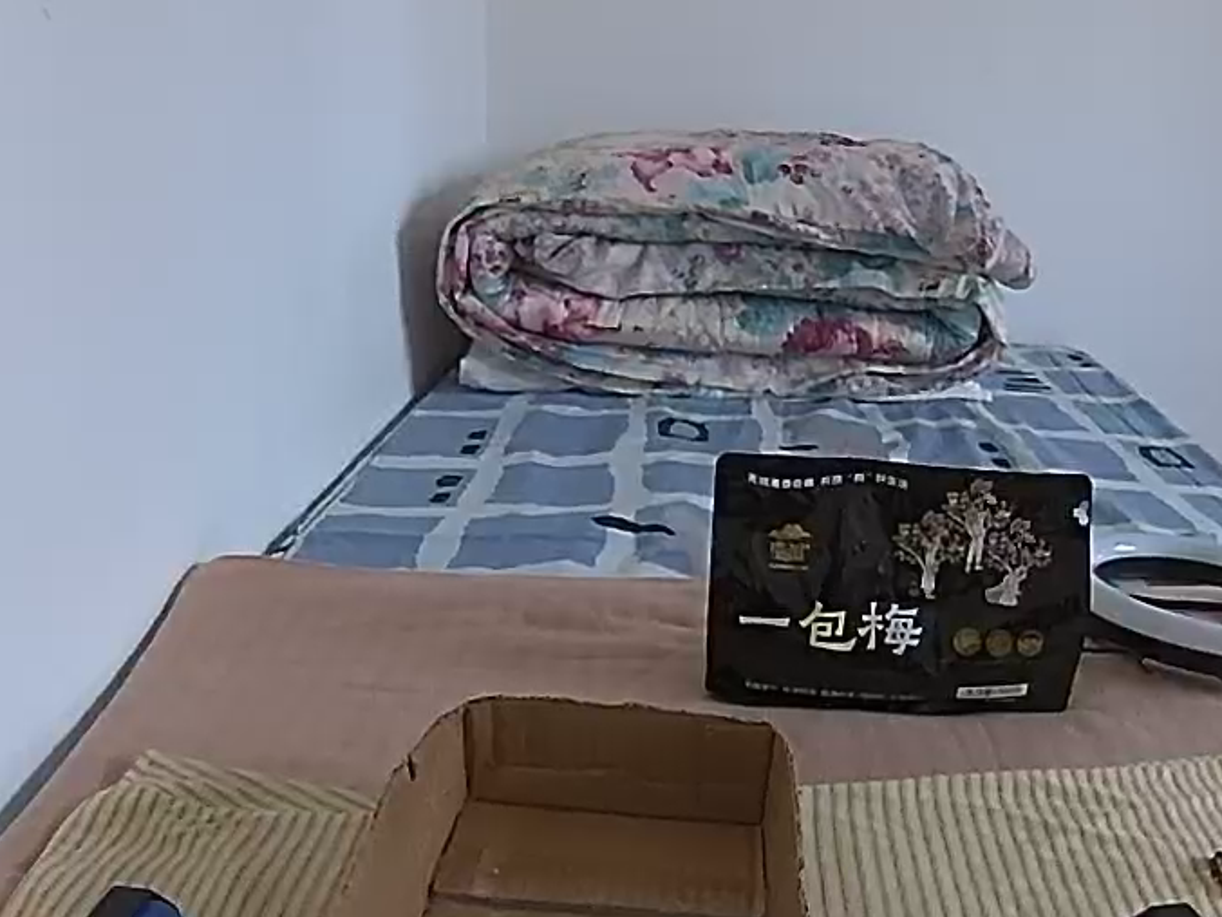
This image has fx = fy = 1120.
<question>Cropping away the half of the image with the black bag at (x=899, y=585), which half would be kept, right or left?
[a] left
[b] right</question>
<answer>a</answer>
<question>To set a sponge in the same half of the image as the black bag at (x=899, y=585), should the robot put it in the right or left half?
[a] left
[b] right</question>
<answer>b</answer>
